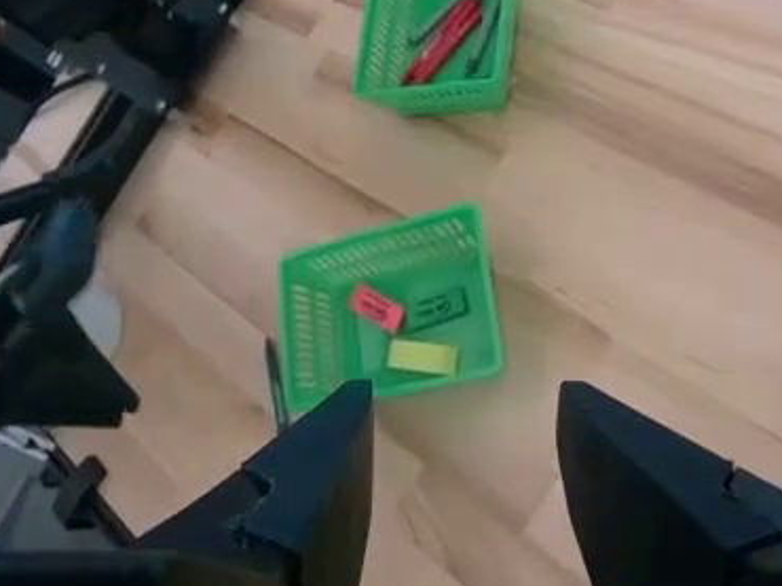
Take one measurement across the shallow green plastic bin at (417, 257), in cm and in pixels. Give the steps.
True span ≈ 15.0 cm
Edge pixels: (282, 331), (491, 288)
Span in the image = √((491 - 282)² + (331 - 288)²) = 213 px
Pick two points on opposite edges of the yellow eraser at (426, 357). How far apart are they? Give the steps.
True span ≈ 5.0 cm
Edge pixels: (388, 353), (458, 361)
Span in the image = √((458 - 388)² + (361 - 353)²) = 70 px
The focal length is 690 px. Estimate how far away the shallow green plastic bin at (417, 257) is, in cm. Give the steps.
Depth = focal length · true span / span in the image = 690 · 15.0 / 213 = 48.6 cm
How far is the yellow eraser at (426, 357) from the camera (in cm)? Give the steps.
Depth = focal length · true span / span in the image = 690 · 5.0 / 70 = 49.3 cm
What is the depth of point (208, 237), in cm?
60.4
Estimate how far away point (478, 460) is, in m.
0.455
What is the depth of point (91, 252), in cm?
31.0
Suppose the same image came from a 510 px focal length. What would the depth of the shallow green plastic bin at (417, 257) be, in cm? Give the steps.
Depth = focal length · true span / span in the image = 510 · 15.0 / 213 = 35.9 cm
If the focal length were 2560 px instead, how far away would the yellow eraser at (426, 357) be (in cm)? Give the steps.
Depth = focal length · true span / span in the image = 2560 · 5.0 / 70 = 182.9 cm
